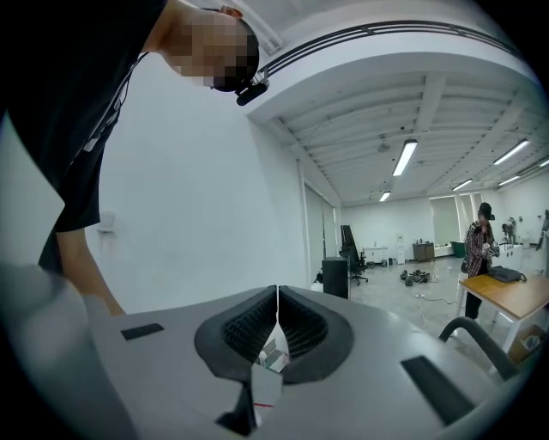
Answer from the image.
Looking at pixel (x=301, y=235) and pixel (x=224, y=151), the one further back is pixel (x=301, y=235).
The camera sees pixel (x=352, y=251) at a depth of 14.4 ft.
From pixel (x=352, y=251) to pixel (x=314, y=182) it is 10.4 ft.
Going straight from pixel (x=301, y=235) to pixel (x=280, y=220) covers 1.9 ft.
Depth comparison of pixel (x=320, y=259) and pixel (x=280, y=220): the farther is pixel (x=320, y=259).
